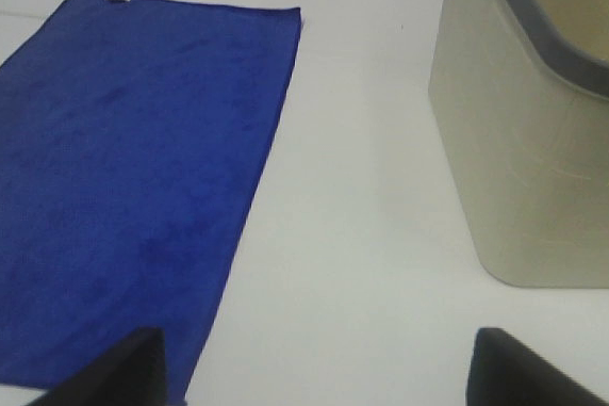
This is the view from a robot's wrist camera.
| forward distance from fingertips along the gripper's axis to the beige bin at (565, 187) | 0.13 meters |
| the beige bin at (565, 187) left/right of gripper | right |
